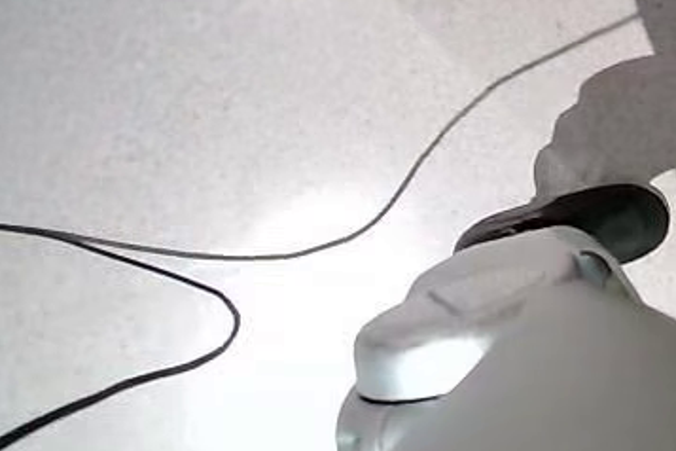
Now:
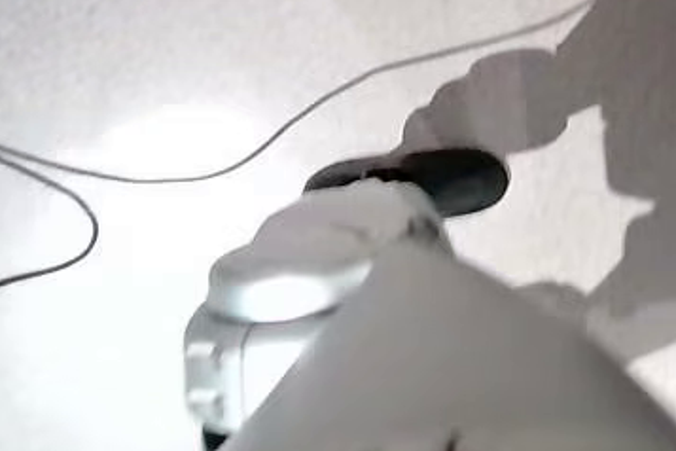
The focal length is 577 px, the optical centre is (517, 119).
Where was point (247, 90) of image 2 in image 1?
[379, 158]
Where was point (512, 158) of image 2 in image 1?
[659, 184]
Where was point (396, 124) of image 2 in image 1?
[533, 167]
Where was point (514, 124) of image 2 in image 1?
[659, 146]
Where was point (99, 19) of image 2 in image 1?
[232, 114]
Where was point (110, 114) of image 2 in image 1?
[255, 206]
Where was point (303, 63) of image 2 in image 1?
[430, 121]
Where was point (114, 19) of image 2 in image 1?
[246, 111]
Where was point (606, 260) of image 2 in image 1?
out of view
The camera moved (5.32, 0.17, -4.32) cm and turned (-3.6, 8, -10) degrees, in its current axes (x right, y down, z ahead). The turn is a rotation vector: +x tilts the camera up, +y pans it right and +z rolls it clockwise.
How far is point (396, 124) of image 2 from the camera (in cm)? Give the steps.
In image 1: (533, 167)
Lens distortion: small
Corrected for the turn = (533, 167) rotated by (3.6, -8, 10) degrees = (447, 126)
Shift in x = 447 - 396 = 51 px
Pixels from centre = 447 - 517 = -70 px
Depth = (focal length · move right - pixels from centre · move ahead) / shift = (577 · 5.32 - (-70) · (-4.32)) / 51 = (3069.64 - 302.4) / 51 = 2767.24 / 51 = 54.3 cm
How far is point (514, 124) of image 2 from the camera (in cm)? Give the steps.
In image 1: (659, 146)
Lens distortion: small
Corrected for the turn = (659, 146) rotated by (3.6, -8, 10) degrees = (573, 126)
Shift in x = 573 - 514 = 59 px
Pixels from centre = 573 - 517 = 56 px
Depth = (focal length · move right - pixels from centre · move ahead) / shift = (577 · 5.32 - 56 · (-4.32)) / 59 = (3069.64 - (-241.92)) / 59 = 3311.56 / 59 = 56.1 cm
